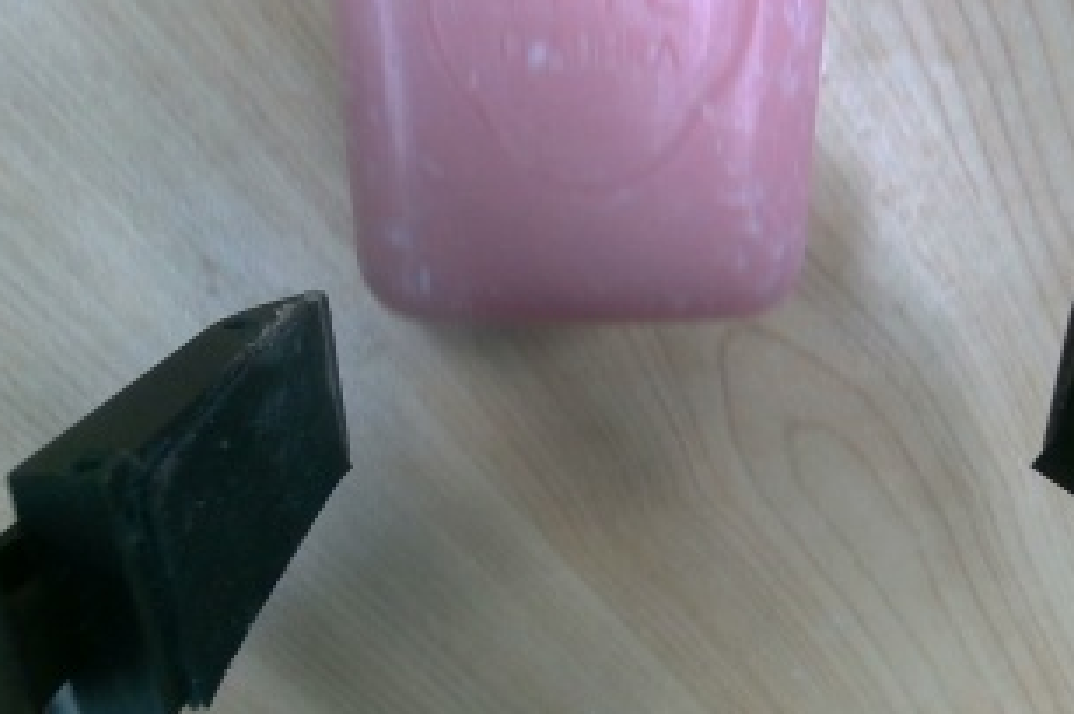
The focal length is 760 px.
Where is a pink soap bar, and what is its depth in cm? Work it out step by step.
Pixel: (585, 15)
Endpoints: (348, 101), (813, 101)
Size in pixels = 813 - 348 = 465 px
Physical size: about 4.9 cm
Distance = focal length * physical size / size in pixels = 760 * 4.9 / 465 = 8.0 cm
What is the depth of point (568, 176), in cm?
7.8
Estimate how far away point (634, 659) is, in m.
0.138
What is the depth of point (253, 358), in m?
0.070
